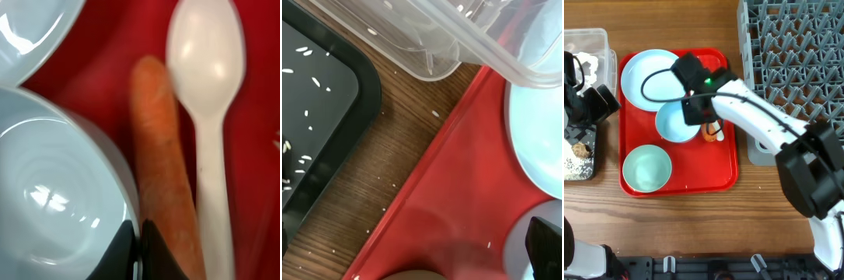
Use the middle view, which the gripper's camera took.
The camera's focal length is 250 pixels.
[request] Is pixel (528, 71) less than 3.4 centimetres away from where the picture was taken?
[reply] No.
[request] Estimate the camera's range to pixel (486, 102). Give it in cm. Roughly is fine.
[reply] 20 centimetres.
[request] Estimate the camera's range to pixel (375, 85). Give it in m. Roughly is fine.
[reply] 0.17 metres.
